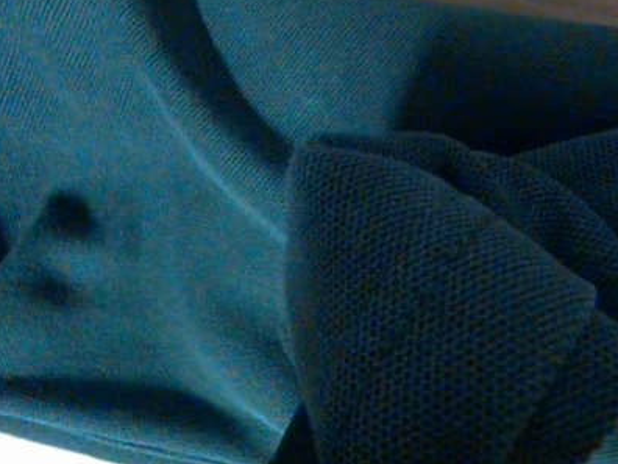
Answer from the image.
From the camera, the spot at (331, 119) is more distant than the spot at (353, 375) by 4.6 centimetres.
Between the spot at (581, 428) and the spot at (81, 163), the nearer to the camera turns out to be the spot at (581, 428).
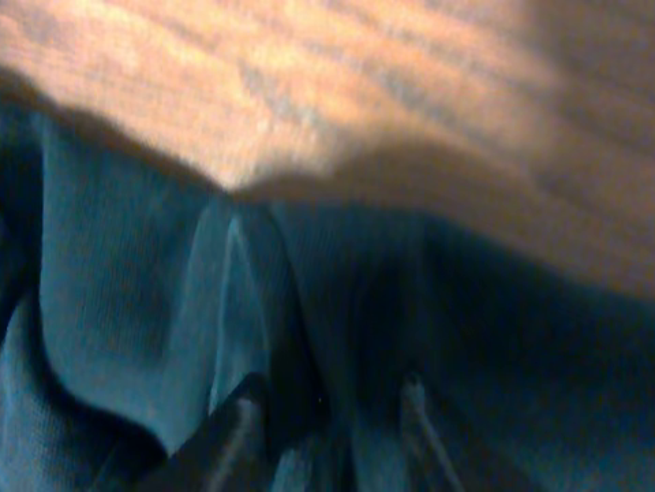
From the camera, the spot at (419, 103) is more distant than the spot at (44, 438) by 2.8 centimetres.
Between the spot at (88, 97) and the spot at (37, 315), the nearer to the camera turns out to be the spot at (37, 315).
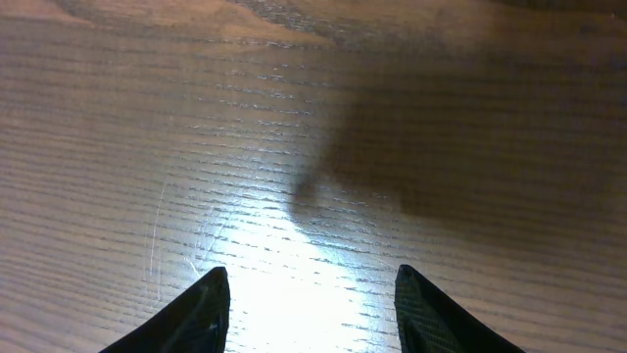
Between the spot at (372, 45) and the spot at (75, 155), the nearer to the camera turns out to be the spot at (372, 45).
